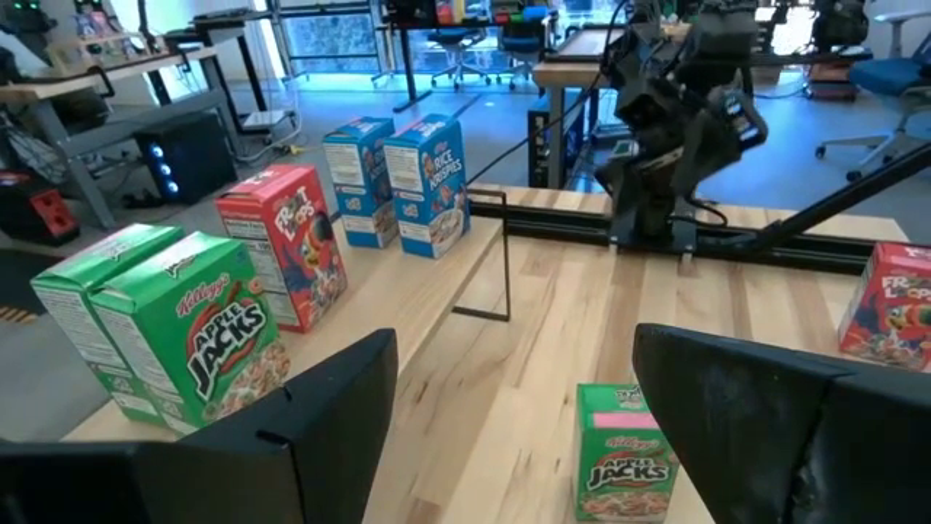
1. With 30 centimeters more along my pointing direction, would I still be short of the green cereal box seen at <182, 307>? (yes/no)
No.
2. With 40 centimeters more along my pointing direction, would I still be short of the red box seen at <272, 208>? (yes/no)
No.
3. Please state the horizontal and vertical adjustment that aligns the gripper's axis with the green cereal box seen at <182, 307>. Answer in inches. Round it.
Left by 7 inches; down by 2 inches.
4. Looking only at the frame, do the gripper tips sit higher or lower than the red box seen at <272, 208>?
Lower.
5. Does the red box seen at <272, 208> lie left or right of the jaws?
Left.
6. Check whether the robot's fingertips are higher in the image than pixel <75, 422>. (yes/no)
Yes.
